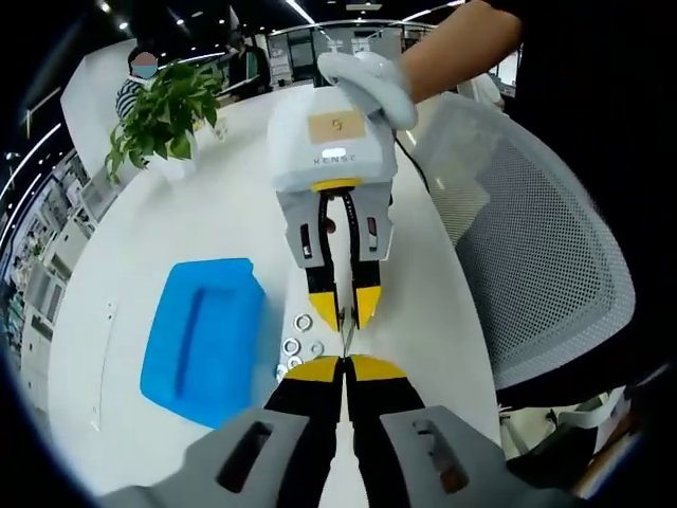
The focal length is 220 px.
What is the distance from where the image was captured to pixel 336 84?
8.8cm

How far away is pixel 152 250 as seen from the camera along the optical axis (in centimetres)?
32.5

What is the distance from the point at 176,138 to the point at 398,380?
2.080ft

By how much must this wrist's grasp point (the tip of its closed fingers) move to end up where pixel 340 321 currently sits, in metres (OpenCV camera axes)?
(-0.007, 0.004, 0.089)

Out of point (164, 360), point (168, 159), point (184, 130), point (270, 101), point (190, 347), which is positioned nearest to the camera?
point (164, 360)

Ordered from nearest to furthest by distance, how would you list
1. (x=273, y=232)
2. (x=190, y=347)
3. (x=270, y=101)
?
(x=190, y=347), (x=273, y=232), (x=270, y=101)

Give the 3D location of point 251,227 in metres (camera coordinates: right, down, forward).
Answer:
(-0.142, -0.043, 0.324)

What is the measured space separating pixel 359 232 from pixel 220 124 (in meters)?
0.69

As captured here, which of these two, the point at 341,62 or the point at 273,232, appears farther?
the point at 273,232

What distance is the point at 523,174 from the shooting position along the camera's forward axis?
195 mm

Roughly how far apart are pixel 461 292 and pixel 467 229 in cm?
12.0

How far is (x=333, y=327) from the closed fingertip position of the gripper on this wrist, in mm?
77

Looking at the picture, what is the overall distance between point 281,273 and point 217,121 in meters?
0.60

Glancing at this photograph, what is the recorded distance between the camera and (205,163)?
531 millimetres

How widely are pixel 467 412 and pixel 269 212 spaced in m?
0.37

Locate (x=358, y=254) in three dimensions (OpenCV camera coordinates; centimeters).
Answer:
(1.1, 0.0, 17.3)

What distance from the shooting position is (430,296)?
0.23 m

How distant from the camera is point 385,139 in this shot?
0.330ft

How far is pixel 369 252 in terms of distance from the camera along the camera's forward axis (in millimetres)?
172

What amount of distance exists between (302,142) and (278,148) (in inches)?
0.50

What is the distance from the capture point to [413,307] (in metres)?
0.22

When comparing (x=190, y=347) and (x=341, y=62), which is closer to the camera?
(x=341, y=62)

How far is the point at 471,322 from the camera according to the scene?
20.0cm

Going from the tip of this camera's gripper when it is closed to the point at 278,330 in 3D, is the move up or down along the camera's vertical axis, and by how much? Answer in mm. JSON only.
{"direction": "down", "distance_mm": 21}

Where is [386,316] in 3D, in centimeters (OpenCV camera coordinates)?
(4.4, 6.3, 21.8)

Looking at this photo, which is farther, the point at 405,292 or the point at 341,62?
the point at 405,292

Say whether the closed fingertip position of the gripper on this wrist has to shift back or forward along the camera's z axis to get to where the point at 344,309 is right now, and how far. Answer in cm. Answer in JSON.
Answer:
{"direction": "forward", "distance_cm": 11.2}
